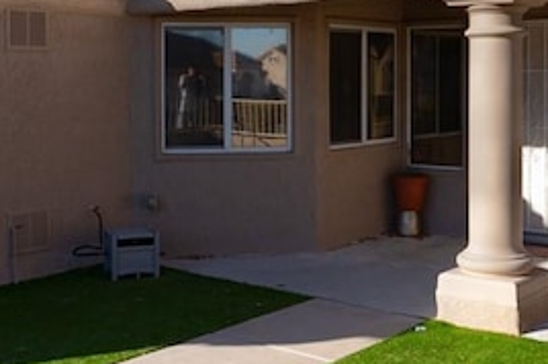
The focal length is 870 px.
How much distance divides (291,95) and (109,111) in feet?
7.52

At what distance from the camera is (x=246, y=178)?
1122 centimetres

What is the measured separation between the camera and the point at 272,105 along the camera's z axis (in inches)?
442

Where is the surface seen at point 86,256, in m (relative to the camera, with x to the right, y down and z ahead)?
(-2.23, 0.87, 10.71)

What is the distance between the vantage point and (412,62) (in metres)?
12.5

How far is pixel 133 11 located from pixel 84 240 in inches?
112

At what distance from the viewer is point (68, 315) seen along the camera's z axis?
28.7ft

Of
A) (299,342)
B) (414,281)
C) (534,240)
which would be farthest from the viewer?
(534,240)

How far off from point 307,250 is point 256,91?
216 centimetres

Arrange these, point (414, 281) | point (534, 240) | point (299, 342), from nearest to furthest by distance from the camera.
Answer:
point (299, 342)
point (414, 281)
point (534, 240)

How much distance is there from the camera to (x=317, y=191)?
36.9 feet

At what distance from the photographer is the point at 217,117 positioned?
11.2 metres

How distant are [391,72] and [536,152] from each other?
237 centimetres

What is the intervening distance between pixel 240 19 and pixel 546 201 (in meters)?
4.72

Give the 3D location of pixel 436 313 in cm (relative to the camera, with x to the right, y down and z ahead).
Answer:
(157, 126, 847)

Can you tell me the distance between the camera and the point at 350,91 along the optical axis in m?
11.8

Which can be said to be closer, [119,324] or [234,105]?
[119,324]

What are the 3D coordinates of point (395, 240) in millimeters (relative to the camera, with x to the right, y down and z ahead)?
(1698, 799, 12133)

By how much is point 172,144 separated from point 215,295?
2.56 metres

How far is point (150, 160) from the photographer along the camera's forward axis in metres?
11.1

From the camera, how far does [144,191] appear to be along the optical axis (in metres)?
11.2

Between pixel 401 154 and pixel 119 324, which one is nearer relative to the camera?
pixel 119 324
